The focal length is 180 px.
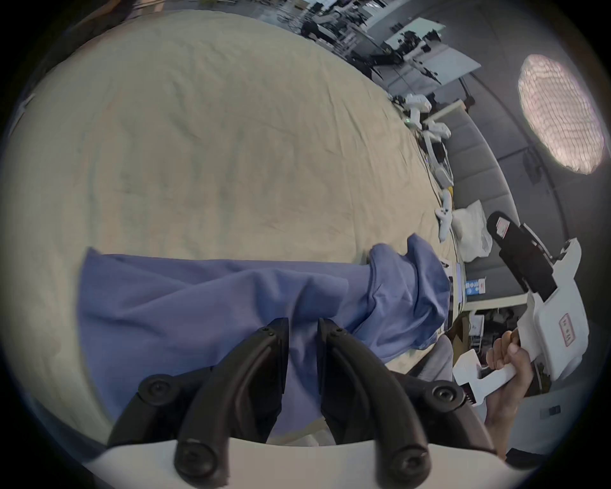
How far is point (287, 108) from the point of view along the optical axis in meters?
0.21

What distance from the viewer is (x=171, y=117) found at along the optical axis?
0.12 metres

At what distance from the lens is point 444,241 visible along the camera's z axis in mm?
480

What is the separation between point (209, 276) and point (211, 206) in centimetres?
5.7

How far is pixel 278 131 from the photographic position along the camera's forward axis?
0.19 metres

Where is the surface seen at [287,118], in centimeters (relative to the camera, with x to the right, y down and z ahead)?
(-2.5, -17.1, 20.4)

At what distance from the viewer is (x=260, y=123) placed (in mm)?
178

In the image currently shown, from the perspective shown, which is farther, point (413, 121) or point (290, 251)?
point (413, 121)

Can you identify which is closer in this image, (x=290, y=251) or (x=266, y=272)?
(x=266, y=272)

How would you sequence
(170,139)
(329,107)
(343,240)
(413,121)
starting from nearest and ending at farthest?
(170,139)
(343,240)
(329,107)
(413,121)

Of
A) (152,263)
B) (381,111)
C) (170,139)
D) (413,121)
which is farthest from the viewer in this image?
(413,121)

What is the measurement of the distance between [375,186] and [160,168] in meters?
0.30

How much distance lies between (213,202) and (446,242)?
0.66m

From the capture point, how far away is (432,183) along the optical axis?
0.56 m

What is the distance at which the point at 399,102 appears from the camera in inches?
25.67

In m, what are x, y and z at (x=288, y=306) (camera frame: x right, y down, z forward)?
(-0.013, 0.045, 0.127)

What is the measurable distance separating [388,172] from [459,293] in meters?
0.56

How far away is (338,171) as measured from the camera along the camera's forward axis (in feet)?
0.76

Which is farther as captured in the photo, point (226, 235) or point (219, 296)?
point (226, 235)

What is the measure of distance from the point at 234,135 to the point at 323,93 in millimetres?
259

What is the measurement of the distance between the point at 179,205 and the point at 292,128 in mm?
170

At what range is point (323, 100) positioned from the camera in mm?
272

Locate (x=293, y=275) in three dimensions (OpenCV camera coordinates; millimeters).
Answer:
(-9, 23, 133)
